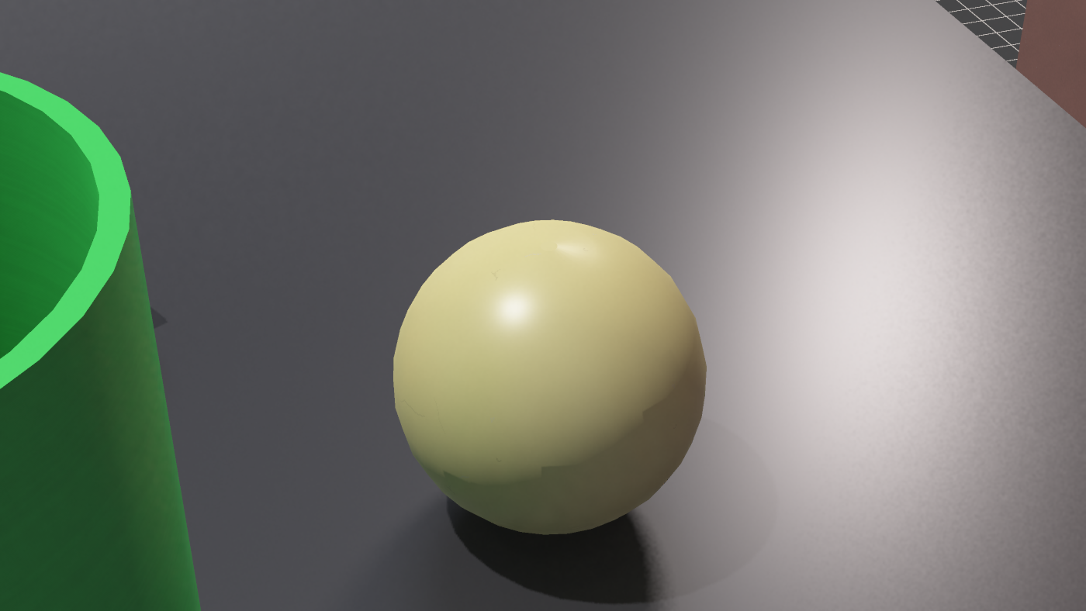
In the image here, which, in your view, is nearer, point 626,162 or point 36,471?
point 36,471

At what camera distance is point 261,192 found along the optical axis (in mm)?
350

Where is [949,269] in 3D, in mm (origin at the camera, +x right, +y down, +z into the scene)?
(75, -7, 326)

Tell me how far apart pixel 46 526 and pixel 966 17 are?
1.875 metres

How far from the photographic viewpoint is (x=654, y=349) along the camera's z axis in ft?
0.806

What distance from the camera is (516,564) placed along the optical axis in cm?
26.4

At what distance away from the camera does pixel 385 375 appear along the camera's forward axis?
0.302m

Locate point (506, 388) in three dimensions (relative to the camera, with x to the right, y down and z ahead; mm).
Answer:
(-5, 11, 241)

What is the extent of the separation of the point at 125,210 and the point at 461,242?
16.7 centimetres

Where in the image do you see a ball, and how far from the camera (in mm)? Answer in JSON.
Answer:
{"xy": [549, 377], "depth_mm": 240}

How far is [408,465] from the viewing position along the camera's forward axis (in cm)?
28.2

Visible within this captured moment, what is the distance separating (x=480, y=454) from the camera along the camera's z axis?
0.244m

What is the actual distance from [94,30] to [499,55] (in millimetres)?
95

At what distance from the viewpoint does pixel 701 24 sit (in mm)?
408

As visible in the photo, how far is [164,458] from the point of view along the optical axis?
0.182 m

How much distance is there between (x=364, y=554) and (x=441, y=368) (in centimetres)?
3.7

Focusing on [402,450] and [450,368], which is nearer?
[450,368]

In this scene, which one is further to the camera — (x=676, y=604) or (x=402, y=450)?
(x=402, y=450)
